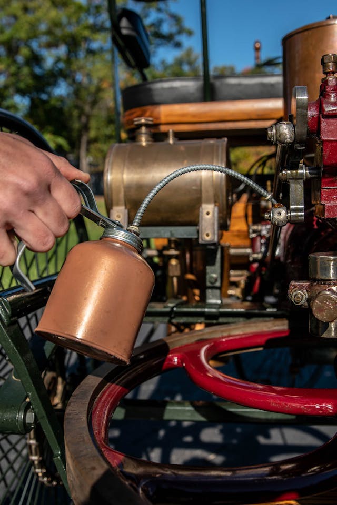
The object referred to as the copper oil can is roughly 116 mm long.
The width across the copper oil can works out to 82 mm.
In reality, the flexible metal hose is 6 mm wide.
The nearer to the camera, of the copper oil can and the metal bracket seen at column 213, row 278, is the copper oil can.
